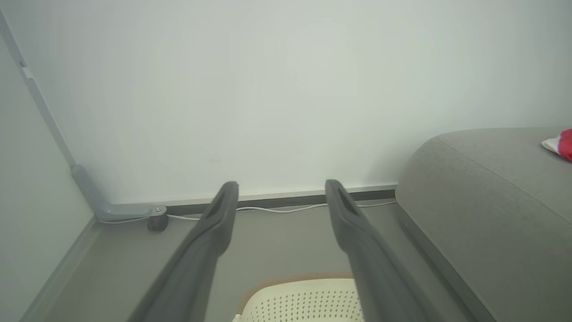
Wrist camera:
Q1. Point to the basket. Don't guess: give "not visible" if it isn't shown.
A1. (304,299)

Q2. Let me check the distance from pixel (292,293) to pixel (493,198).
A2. 43.2 cm

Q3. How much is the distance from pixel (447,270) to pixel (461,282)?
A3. 4.8 cm

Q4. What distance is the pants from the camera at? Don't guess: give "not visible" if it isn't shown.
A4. not visible

